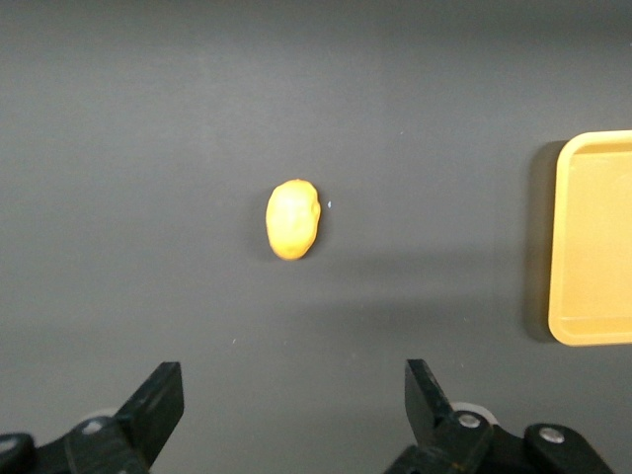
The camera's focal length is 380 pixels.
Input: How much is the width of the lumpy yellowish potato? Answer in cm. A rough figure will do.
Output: 6 cm
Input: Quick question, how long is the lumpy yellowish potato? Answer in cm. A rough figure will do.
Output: 9 cm
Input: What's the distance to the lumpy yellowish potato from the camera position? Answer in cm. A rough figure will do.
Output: 42 cm
